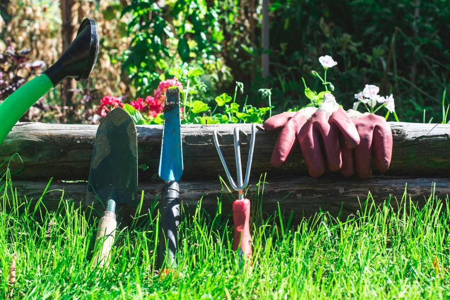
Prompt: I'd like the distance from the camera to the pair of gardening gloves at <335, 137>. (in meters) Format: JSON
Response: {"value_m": 1.003}

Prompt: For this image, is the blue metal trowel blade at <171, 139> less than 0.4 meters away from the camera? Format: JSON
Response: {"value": false}

